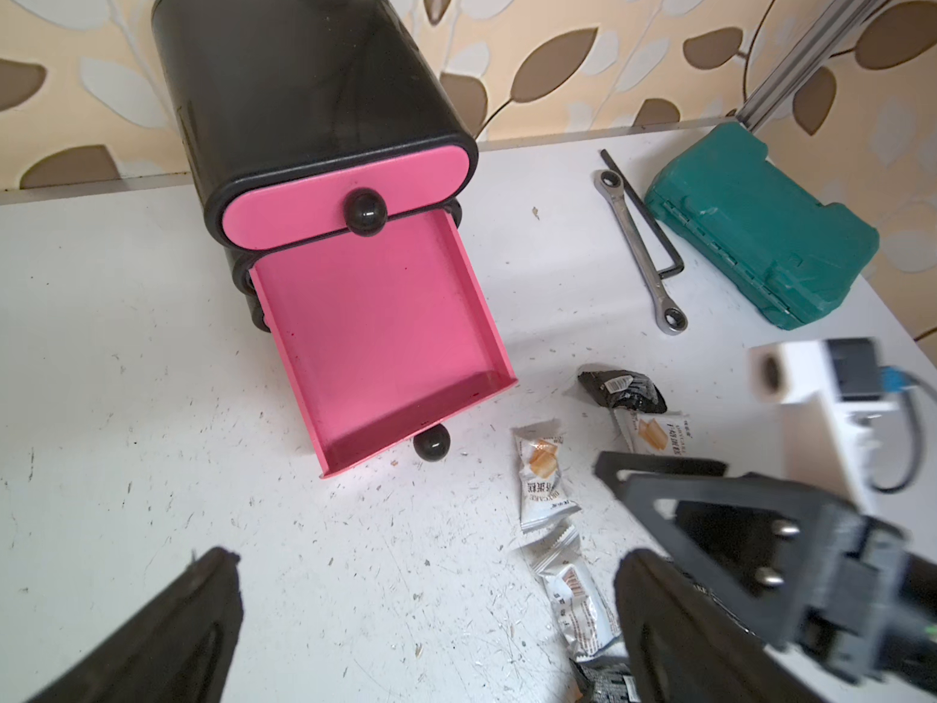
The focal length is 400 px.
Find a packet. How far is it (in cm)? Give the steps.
Pixel: (587, 623)
Edges: (552, 604), (594, 585)
Span in pixels = sqrt((594 - 552)^2 + (604 - 585)^2) = 46 px
True span ≈ 3.8 cm
Distance from the camera = focal length * true span / span in pixels = 400 * 3.8 / 46 = 33.0 cm
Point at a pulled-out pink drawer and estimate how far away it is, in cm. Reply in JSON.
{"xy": [379, 319], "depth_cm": 35.3}
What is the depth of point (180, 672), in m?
0.077
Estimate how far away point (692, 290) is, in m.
0.495
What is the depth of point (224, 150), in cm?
25.8
